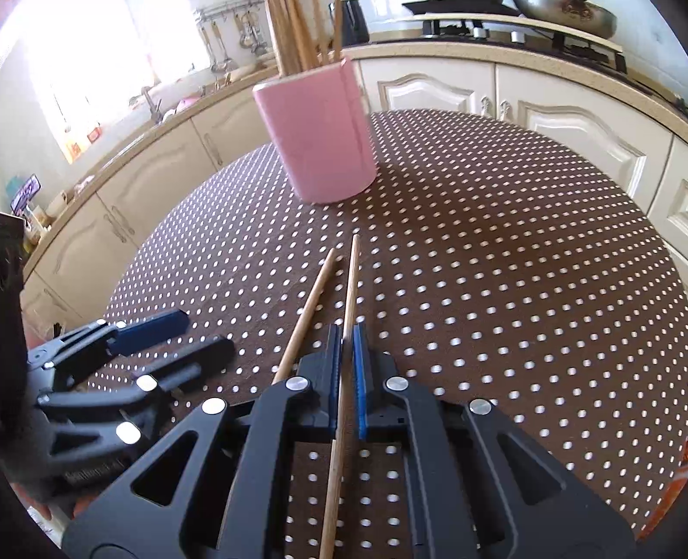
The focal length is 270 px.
<question>Which one's nearer, the surface at (380, 204) or the surface at (370, 452)? Answer in JSON.</question>
<answer>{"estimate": "surface at (370, 452)"}</answer>
<question>The surface at (324, 128) — depth, in inches? Answer in JSON.</question>
<answer>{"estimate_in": 6.7}</answer>
<question>what depth is the surface at (445, 373) at
I need it in inches. Answer in JSON.</question>
<answer>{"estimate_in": 4.6}</answer>
<question>nearer the camera? the surface at (335, 84) or the surface at (437, 196)
Answer in JSON.</question>
<answer>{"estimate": "surface at (335, 84)"}</answer>
<question>Say how far the surface at (335, 84) is from the surface at (437, 196). I need it in inches. Answer in JSON.</question>
<answer>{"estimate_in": 4.5}</answer>
<question>What distance is the surface at (347, 125) from the camera at, in inches? Answer in JSON.</question>
<answer>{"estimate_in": 6.9}</answer>
<question>What distance is there between the surface at (347, 125) and the surface at (445, 373), in inches? Answer in JSON.</question>
<answer>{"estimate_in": 6.9}</answer>
